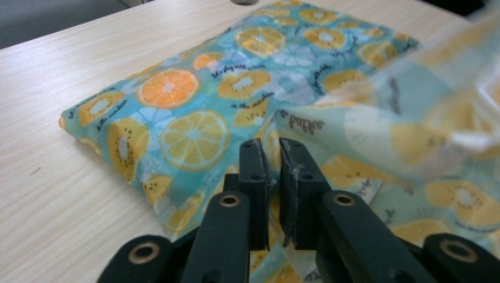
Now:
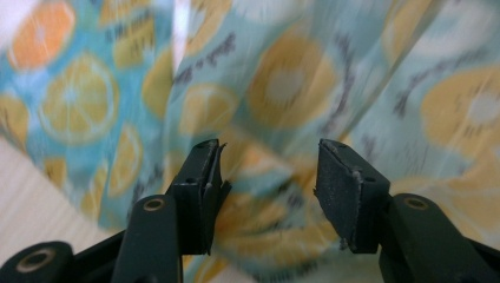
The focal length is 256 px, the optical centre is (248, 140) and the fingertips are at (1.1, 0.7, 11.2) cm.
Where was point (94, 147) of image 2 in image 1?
[199, 177]
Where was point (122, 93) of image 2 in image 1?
[231, 143]
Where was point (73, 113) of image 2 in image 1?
[191, 147]
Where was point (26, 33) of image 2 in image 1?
[155, 83]
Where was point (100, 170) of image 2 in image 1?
[198, 195]
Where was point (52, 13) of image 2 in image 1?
[180, 77]
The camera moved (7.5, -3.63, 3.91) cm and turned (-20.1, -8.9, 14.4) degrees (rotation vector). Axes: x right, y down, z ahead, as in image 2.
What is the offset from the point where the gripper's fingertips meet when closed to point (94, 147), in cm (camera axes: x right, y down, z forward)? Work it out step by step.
Same point in image 1: (199, 177)
Lens distortion: small
With the camera's turn undone = (199, 177) rotated by (20.1, 8.9, -14.4) degrees = (238, 93)
Parallax in x = 238 - 94 = 144 px
Pixels from centre = 238 - 248 = -10 px
Depth = (focal length × move right - pixels from centre × move ahead) / parallax = (256 × 7.5 - (-10) × 3.91) / 144 = (1920 - (-39.1)) / 144 = 1959.1 / 144 = 13.6 cm
Right of the camera = (x - centre x) × depth / focal length = (94 - 248) × 13.6 / 256 = -8.2 cm
Down from the camera = (y - centre y) × depth / focal length = (147 - 140) × 13.6 / 256 = 0.4 cm
From the fingertips = (right, down, depth) - fingertips = (-8.2, 0.4, 13.6) - (1.1, 0.7, 11.2) = (-9.3, -0.3, 2.4) cm
Is that point where the fingertips would close? no
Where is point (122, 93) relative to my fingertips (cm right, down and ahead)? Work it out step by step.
Same point in image 1: (231, 143)
Lens distortion: small
With the camera's turn undone = (231, 143) rotated by (20.1, 8.9, -14.4) degrees = (261, 50)
Parallax in x = 261 - 122 = 139 px
Pixels from centre = 261 - 248 = 13 px
Depth = (focal length × move right - pixels from centre × move ahead) / parallax = (256 × 7.5 - 13 × 3.91) / 139 = (1920 - 50.83) / 139 = 1869.17 / 139 = 13.4 cm
Right of the camera = (x - centre x) × depth / focal length = (122 - 248) × 13.4 / 256 = -6.6 cm
Down from the camera = (y - centre y) × depth / focal length = (93 - 140) × 13.4 / 256 = -2.5 cm
From the fingertips = (right, down, depth) - fingertips = (-6.6, -2.5, 13.4) - (1.1, 0.7, 11.2) = (-7.7, -3.2, 2.2) cm
Is that point where the fingertips would close? no
